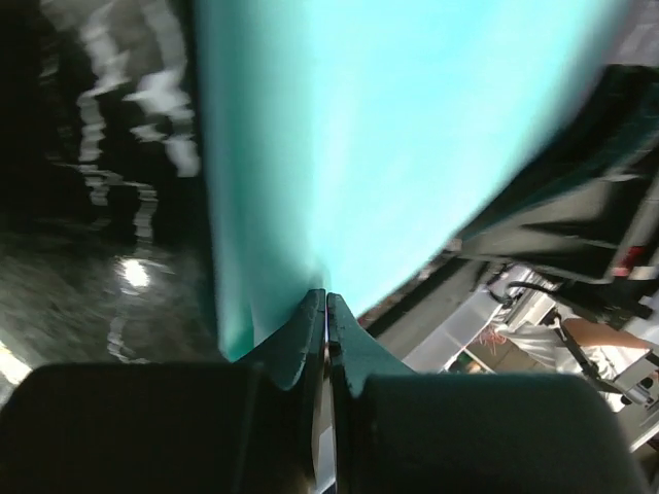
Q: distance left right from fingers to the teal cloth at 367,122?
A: 0.5 in to the right
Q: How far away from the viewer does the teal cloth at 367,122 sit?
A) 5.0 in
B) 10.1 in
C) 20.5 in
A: A
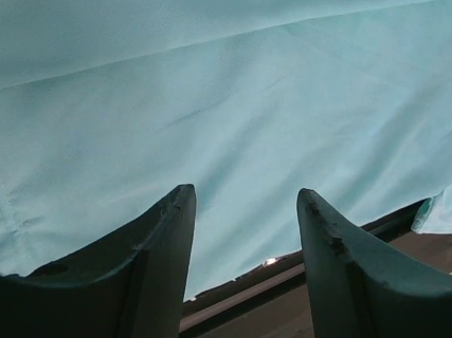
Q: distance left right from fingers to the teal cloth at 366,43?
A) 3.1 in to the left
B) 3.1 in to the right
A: B
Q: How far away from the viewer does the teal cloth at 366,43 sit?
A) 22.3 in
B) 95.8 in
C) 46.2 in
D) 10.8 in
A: D
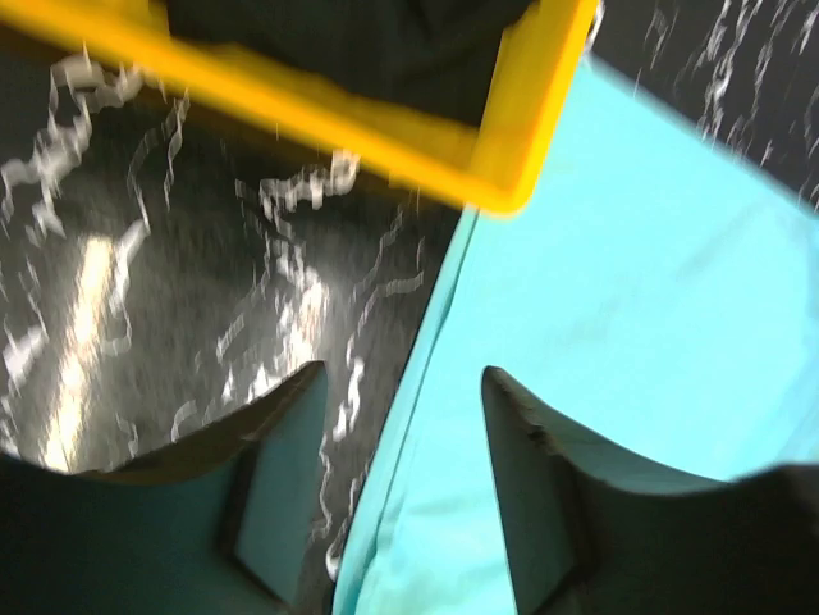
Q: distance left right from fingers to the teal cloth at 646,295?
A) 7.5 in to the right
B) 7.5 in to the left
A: A
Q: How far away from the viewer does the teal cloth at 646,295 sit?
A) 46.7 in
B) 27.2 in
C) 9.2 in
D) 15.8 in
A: D
